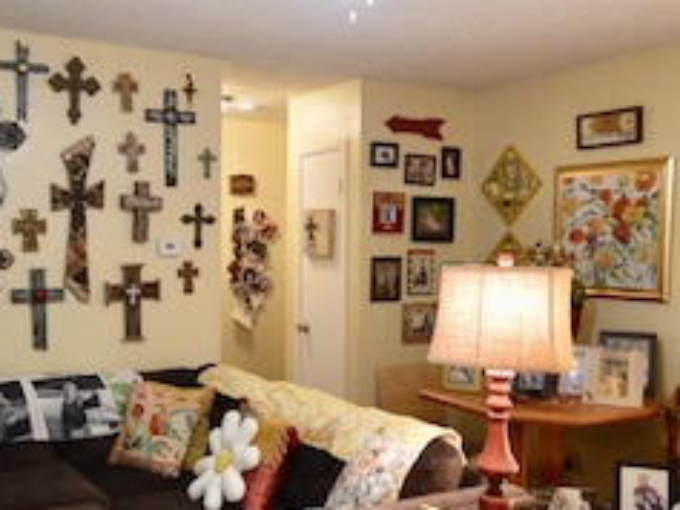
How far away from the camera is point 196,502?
2964mm

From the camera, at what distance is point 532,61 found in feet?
14.8

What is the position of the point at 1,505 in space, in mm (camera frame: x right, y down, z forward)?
(-1341, 990, 2881)

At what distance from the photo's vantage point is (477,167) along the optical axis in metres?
5.33

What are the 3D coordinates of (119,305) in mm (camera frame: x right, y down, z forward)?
(-1188, 269, 3995)

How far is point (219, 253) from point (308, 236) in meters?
1.02

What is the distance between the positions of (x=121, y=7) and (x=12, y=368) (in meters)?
1.82

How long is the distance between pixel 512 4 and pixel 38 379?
2723 millimetres

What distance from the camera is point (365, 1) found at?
10.8 ft

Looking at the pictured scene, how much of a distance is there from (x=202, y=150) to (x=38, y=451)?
5.99ft

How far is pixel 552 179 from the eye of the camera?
480 cm

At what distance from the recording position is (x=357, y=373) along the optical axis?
15.9 ft

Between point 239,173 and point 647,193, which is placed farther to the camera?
point 239,173

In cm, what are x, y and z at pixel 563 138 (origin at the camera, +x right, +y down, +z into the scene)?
(126, -67, 475)

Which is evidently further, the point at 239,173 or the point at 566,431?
the point at 239,173

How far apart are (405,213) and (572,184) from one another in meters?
0.99

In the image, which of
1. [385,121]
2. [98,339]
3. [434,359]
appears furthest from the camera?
[385,121]

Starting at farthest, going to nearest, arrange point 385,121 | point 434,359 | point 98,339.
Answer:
point 385,121 > point 98,339 > point 434,359

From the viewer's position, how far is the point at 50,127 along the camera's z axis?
12.4 ft

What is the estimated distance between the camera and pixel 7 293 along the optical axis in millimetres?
3653

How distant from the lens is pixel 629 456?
438 centimetres

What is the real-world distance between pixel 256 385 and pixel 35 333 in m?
1.18

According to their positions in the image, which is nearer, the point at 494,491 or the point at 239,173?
the point at 494,491
